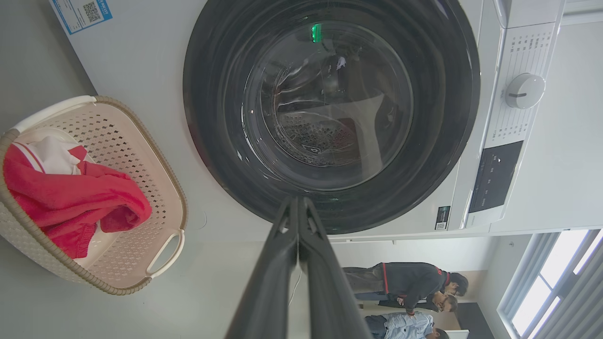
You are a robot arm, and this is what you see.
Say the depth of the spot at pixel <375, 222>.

The spot at pixel <375, 222> has a depth from the camera of 39.3 cm.

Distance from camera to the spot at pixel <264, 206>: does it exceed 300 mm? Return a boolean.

true

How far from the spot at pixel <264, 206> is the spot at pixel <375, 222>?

The spot at pixel <375, 222> and the spot at pixel <264, 206> are 19.6 cm apart.

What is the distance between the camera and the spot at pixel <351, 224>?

Seen from the camera, the spot at pixel <351, 224> lies at a depth of 39.7 cm.

